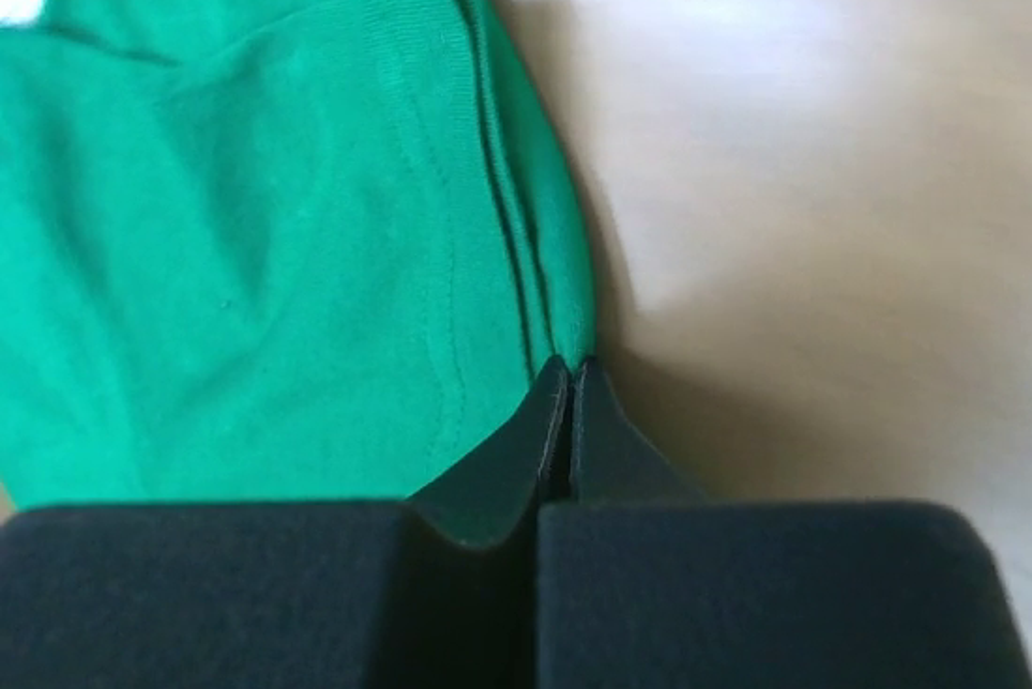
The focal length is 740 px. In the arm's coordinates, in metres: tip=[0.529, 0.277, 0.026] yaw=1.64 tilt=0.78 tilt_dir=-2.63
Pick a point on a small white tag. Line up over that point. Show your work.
Small white tag: at (14, 14)
Spot straight below the gripper: (580, 370)
Error right in the picture: about -0.164 m
Error up in the picture: about 0.082 m
Picture right, in the arm's axes = (cos(yaw), sin(yaw)) = (cos(1.64), sin(1.64)) = (-0.069, 0.998)
Picture up, in the arm's axes = (-sin(yaw), cos(yaw)) = (-0.998, -0.069)
Move = error right * picture right + error up * picture up = -0.164 * (-0.069, 0.998) + 0.082 * (-0.998, -0.069) = (-0.071, -0.169) m
Goal = tip + move = (0.529, 0.277) + (-0.071, -0.169) = (0.458, 0.108) m
Length of the move = sqrt((-0.071)^2 + (-0.169)^2) = 0.183 m
Lined up before the move (within 0.02 m)? 0.183 >= 0.02, so no
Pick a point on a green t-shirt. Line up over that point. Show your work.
Green t-shirt: at (293, 252)
Spot straight below the gripper: (580, 370)
Error right in the picture: about -0.073 m
Error up in the picture: about 0.021 m
Picture right, in the arm's axes = (cos(yaw), sin(yaw)) = (cos(1.64), sin(1.64)) = (-0.069, 0.998)
Picture up, in the arm's axes = (-sin(yaw), cos(yaw)) = (-0.998, -0.069)
Move = error right * picture right + error up * picture up = -0.073 * (-0.069, 0.998) + 0.021 * (-0.998, -0.069) = (-0.016, -0.074) m
Goal = tip + move = (0.529, 0.277) + (-0.016, -0.074) = (0.513, 0.203) m
Length of the move = sqrt((-0.016)^2 + (-0.074)^2) = 0.076 m
Lined up before the move (within 0.02 m)? 0.076 >= 0.02, so no
